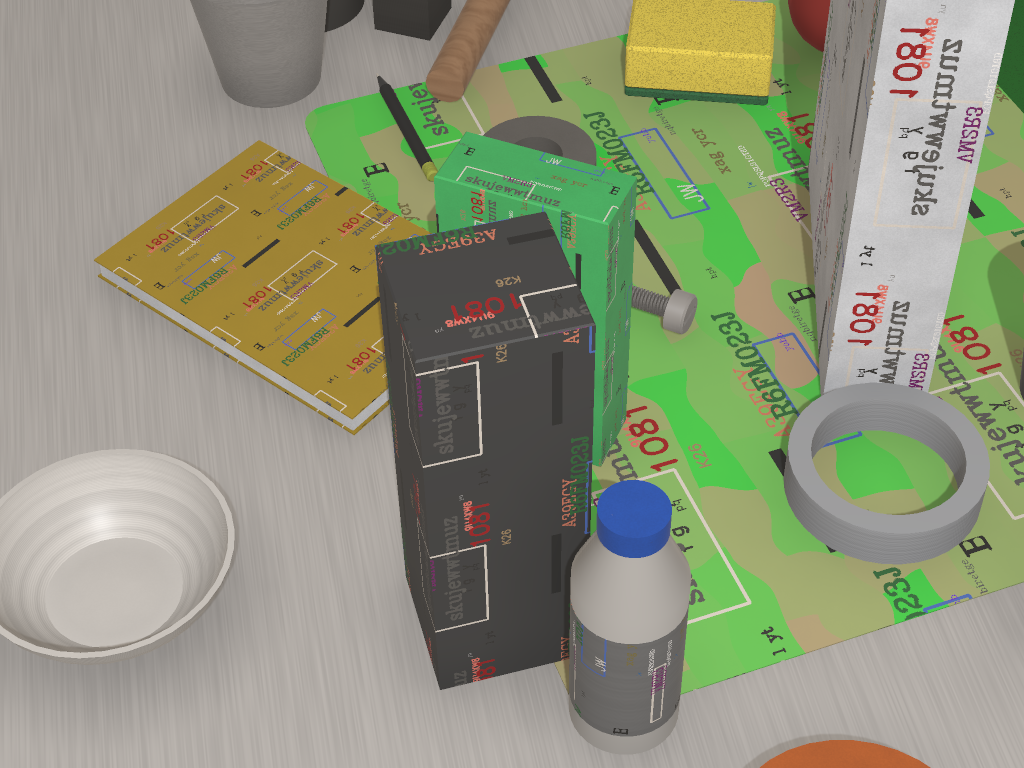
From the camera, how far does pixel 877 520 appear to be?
0.879 m

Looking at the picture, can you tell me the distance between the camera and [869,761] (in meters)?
0.789

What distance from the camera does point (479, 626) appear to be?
32.15 inches

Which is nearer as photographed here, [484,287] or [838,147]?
[484,287]

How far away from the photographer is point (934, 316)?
0.908 metres

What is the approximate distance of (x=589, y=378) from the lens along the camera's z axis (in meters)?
0.718

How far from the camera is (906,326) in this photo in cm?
91.4

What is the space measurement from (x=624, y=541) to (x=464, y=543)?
0.260ft

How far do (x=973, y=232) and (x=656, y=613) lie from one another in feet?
1.346

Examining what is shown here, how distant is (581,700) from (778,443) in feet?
0.676

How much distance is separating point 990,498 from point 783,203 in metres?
0.238

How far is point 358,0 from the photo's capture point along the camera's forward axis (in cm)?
120.3

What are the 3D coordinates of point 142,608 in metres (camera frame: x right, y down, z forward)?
(-0.176, 0.107, 0.875)

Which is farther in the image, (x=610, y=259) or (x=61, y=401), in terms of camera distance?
(x=61, y=401)

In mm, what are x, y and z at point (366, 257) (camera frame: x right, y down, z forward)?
(-81, -71, 1026)

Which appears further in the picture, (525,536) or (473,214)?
(473,214)

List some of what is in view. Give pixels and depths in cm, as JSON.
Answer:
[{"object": "sponge", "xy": [700, 50], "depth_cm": 111.3}, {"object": "bowl", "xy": [110, 555], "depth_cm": 89.7}]

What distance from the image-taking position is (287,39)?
1.099 m
